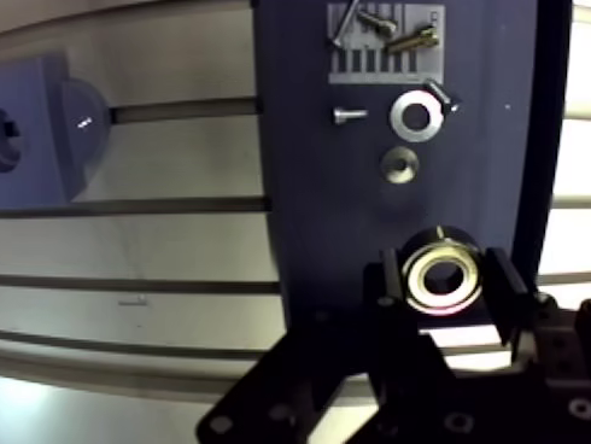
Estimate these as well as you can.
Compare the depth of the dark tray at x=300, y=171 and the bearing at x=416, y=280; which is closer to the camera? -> bearing
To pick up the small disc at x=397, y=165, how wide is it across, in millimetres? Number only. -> 17
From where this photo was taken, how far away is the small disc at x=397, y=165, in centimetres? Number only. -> 21.3
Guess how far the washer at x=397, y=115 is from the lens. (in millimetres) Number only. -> 200
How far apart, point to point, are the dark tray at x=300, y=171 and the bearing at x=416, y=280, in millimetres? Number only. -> 78
